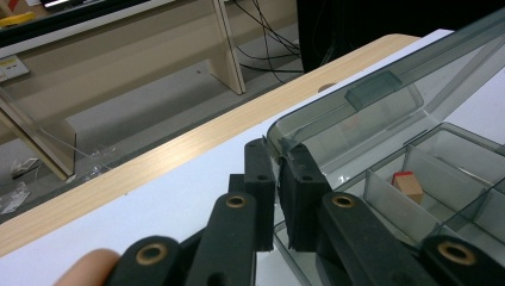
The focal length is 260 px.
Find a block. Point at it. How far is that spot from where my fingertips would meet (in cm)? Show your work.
Where the fingertips would meet: at (275, 158), depth ~ 11.2 cm
Block: at (409, 184), depth ~ 20.2 cm
Ahead = object depth - fingertip depth = 20.2 - 11.2 = 9.0 cm
Right of the fingertips ~ 11.4 cm
Down from the fingertips ~ 2.6 cm
Total distance = sqrt(ahead**2 + right**2 + down**2) = sqrt(9.0**2 + 11.4**2 + 2.6**2) = 14.8 cm
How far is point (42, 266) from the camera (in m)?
0.263
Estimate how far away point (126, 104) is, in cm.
212.8
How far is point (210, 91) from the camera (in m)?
1.994
